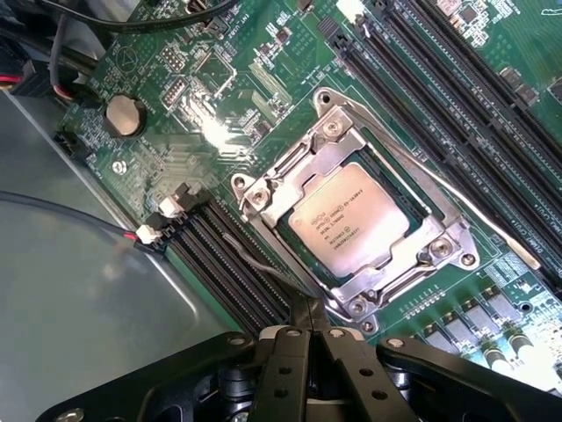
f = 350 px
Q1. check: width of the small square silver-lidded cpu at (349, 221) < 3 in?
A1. yes

